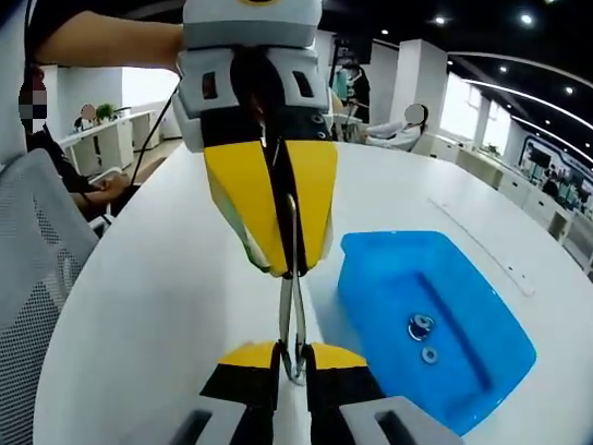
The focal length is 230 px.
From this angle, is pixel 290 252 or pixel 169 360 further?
pixel 169 360

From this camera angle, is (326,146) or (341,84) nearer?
(326,146)

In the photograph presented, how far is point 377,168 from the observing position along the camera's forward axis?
1.841ft

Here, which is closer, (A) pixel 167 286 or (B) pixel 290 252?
(B) pixel 290 252

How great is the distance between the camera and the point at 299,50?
0.369 feet

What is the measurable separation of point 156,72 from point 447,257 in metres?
5.05

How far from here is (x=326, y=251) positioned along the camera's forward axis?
8.0cm

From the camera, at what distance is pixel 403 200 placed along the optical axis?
0.41 m

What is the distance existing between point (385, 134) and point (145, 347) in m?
2.35

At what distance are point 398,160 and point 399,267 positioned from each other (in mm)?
586

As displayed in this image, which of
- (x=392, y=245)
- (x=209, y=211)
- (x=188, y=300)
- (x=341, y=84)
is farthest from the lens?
(x=341, y=84)

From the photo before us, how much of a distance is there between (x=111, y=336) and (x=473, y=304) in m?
0.31

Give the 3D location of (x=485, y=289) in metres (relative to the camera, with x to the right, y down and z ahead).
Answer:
(0.165, 0.054, 0.144)

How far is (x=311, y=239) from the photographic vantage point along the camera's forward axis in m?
0.08

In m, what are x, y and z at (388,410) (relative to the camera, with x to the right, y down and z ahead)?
(0.027, 0.054, 0.046)

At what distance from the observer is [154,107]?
3.44m

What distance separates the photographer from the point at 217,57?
9.6 centimetres

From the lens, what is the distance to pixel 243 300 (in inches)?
7.12

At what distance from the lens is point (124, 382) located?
0.10 metres

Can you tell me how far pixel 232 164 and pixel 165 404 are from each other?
0.488ft

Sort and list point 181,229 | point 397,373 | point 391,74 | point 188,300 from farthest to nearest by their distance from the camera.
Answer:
point 391,74, point 181,229, point 188,300, point 397,373

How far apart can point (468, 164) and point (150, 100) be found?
5.39 meters

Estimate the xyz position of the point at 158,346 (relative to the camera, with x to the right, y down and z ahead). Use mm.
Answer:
(-102, 89, 130)
